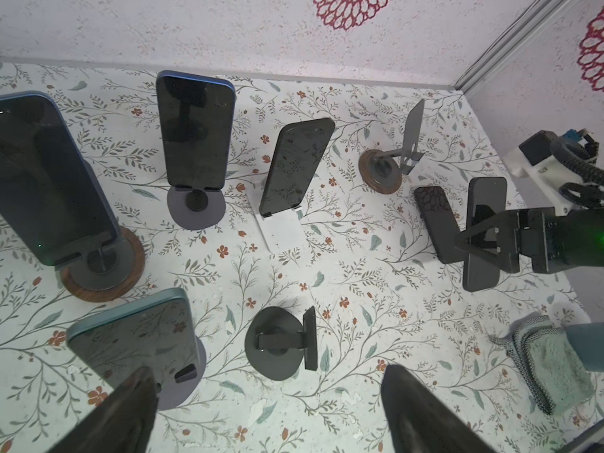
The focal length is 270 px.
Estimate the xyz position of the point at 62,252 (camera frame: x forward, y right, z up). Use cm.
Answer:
(24.4, -23.7, -2.4)

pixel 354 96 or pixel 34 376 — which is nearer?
pixel 34 376

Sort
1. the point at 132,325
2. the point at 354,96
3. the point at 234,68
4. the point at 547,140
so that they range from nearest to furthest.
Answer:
the point at 132,325, the point at 547,140, the point at 234,68, the point at 354,96

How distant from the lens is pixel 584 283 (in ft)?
2.177

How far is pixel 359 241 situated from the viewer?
1.566ft

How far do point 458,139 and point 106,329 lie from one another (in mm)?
778

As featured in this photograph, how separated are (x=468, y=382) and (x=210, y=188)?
0.482 m

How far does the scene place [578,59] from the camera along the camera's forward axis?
63.8 cm

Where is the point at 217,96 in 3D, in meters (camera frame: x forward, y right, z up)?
(0.247, -0.081, 0.114)

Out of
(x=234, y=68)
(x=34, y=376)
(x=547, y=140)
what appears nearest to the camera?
(x=34, y=376)

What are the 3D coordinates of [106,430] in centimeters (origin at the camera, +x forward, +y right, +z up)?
(6.4, -5.0, -4.9)

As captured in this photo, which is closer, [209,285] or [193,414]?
[193,414]

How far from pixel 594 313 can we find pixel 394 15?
28.55 inches

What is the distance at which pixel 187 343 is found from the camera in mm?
225

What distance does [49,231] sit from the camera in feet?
0.740

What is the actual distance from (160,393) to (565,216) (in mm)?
476

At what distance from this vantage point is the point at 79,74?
397 mm

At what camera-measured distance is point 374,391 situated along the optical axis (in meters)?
0.393

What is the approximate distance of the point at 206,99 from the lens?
0.247 metres

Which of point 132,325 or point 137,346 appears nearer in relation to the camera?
point 132,325

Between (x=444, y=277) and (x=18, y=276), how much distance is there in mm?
627

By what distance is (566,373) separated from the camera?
51.2 cm

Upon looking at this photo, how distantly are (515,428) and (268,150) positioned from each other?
0.569 m
